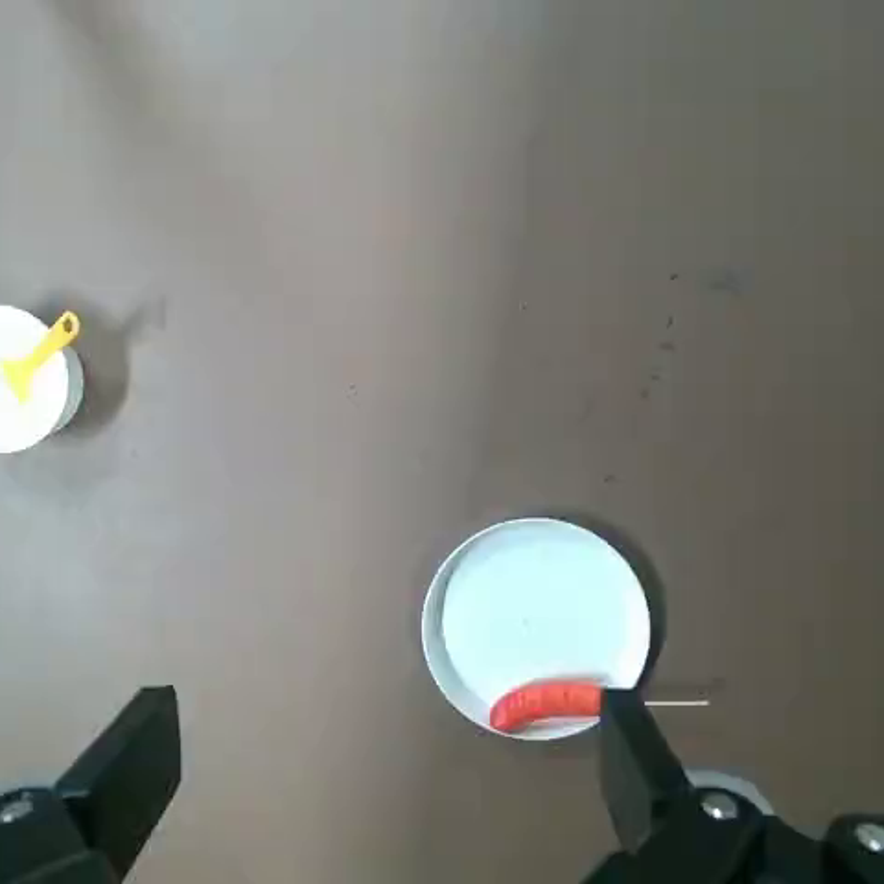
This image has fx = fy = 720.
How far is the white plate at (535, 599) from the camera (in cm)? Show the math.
Actual size ≈ 18.4 cm
Edges: (424, 647), (639, 583)
Apparent size = √((639 - 424)² + (647 - 583)²) = 224 px
Depth = focal length × actual size / apparent size = 720 × 18.4 / 224 = 59.1 cm
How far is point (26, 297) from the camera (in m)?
0.615
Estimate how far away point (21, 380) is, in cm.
58.6
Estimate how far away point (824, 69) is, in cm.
55.6
